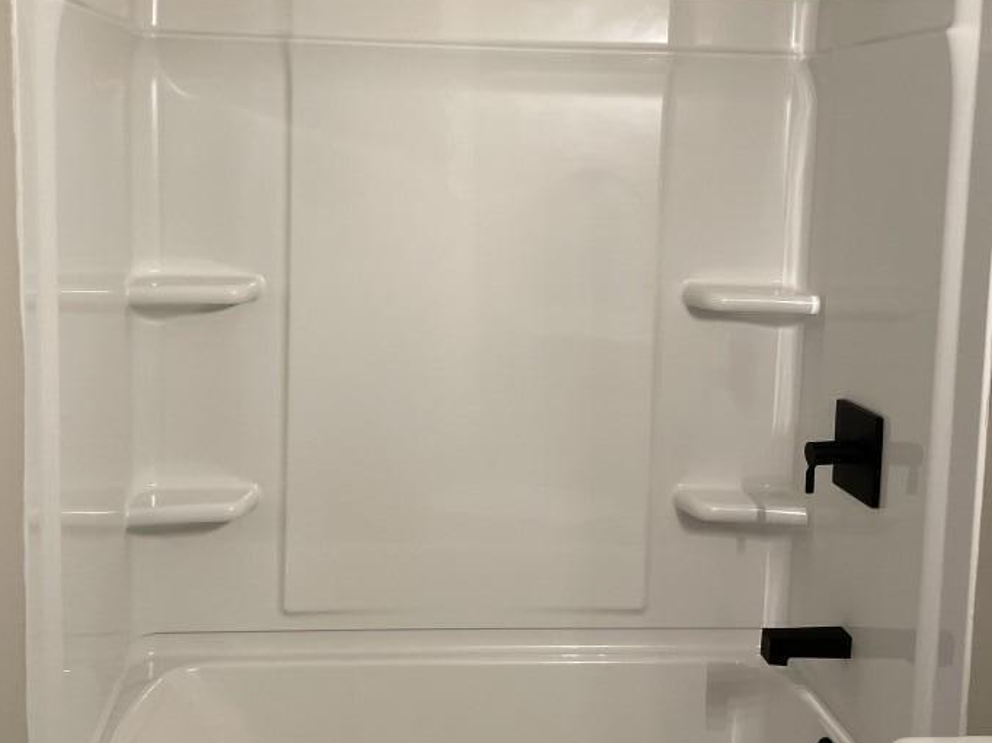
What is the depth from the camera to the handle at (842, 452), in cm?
218.7
